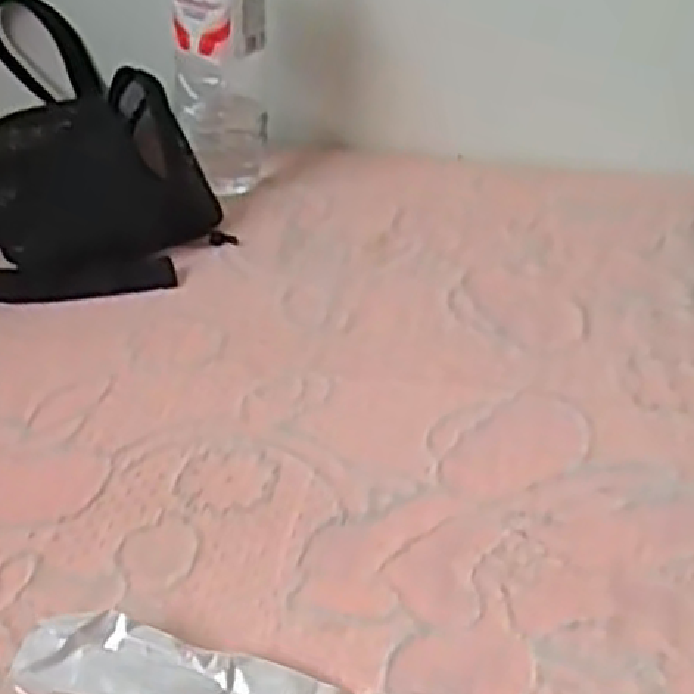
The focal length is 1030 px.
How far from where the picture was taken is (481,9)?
43.27 inches

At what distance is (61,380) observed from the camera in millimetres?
628

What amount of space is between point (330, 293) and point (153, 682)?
1.158 ft

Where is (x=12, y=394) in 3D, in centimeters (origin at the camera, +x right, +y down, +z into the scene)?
(-20.5, 2.8, 61.7)

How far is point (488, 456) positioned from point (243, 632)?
0.188 meters

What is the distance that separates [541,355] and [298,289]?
0.172 metres

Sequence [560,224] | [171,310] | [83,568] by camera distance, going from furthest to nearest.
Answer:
[560,224] > [171,310] > [83,568]

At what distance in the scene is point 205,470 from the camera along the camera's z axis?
569 millimetres

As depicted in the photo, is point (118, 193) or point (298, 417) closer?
point (298, 417)

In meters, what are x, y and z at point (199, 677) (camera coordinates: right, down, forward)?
(-0.065, 0.146, 0.438)

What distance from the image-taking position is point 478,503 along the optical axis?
0.559 meters

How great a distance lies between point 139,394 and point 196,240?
181 millimetres

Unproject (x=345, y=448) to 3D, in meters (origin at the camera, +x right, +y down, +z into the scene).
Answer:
(-0.002, 0.059, 0.589)

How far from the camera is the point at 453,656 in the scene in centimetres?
46.9

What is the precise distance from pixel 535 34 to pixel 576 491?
2.092 ft

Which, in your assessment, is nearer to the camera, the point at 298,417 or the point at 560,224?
the point at 298,417

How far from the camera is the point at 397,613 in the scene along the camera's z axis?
488 mm

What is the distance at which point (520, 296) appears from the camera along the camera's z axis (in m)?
0.733

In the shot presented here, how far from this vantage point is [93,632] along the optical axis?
443mm

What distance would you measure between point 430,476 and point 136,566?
172mm

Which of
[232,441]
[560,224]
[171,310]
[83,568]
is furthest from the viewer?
[560,224]

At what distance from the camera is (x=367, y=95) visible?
2.932 ft
